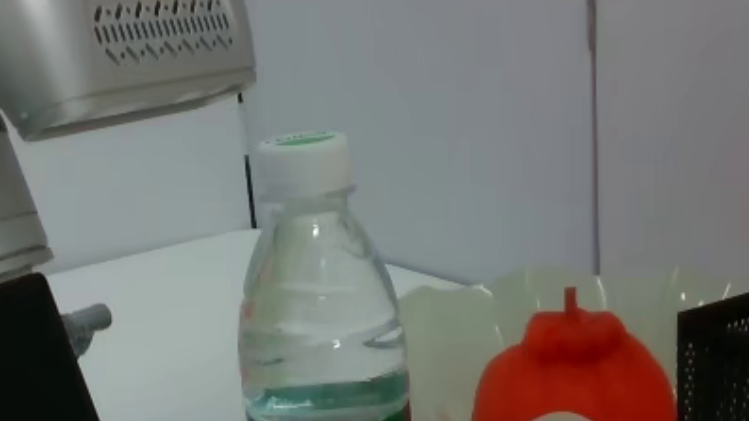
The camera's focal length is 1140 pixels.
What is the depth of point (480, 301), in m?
0.617
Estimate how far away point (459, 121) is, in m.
0.785
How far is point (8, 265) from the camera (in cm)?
33.1
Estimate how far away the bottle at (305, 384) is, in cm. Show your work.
Physical size ≈ 5.8 cm
Opposite edges: (244, 391), (406, 375)
Apparent size = √((406 - 244)² + (391 - 375)²) = 163 px
Distance from the camera = focal length × physical size / apparent size = 1140 × 5.8 / 163 = 40.6 cm
